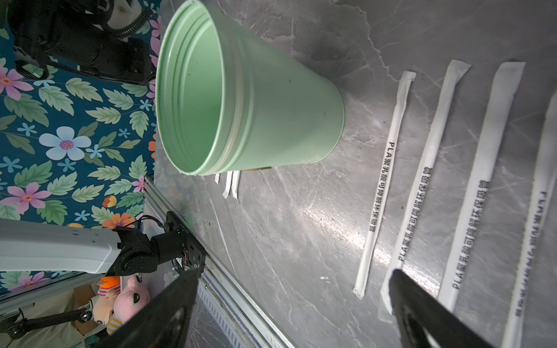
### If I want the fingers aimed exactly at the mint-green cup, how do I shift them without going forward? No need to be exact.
2 cm left, 6 cm up

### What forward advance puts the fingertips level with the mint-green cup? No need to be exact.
Approx. 6 cm

